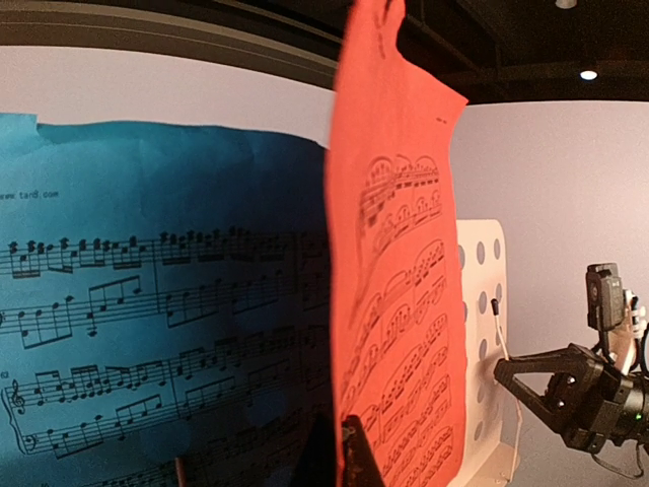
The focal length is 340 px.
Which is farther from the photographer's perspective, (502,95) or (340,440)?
(502,95)

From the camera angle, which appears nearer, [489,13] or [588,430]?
[588,430]

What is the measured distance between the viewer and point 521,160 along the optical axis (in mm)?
626

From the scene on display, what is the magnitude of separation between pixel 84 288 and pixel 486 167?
0.762 meters

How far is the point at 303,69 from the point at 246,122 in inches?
110.24

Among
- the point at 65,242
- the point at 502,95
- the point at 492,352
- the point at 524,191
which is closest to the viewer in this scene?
the point at 65,242

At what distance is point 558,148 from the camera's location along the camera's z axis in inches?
22.13

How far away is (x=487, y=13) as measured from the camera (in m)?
2.236

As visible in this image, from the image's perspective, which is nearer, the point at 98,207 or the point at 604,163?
the point at 98,207

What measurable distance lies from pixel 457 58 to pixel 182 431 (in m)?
3.687

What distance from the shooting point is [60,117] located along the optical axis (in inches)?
13.32

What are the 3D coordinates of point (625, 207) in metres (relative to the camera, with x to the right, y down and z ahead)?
(0.546, -0.087, 0.475)

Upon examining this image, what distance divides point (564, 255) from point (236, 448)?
68.8 cm

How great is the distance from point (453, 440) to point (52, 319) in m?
0.242

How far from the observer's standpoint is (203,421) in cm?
10.7

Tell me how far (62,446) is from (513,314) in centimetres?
77.1

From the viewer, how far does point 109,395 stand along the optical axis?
0.084 meters

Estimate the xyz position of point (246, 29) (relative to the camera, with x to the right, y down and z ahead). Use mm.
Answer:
(-710, -1834, 2326)

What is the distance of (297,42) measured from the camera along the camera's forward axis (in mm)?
2666

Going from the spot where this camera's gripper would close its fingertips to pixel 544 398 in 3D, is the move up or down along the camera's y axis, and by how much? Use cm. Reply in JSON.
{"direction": "down", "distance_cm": 7.1}

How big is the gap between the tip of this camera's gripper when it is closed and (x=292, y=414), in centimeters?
4.7

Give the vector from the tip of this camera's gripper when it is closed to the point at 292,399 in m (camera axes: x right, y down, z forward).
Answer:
(-0.018, 0.007, 0.040)

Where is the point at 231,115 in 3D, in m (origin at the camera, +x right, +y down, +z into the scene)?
(-0.171, -0.233, 0.524)

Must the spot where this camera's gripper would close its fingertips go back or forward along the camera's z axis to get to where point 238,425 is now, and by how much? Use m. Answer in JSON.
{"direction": "forward", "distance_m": 0.024}

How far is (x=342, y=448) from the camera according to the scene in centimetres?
7.6

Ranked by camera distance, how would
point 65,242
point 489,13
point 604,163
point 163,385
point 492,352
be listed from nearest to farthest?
1. point 65,242
2. point 163,385
3. point 492,352
4. point 604,163
5. point 489,13

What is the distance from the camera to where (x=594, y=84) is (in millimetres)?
2150
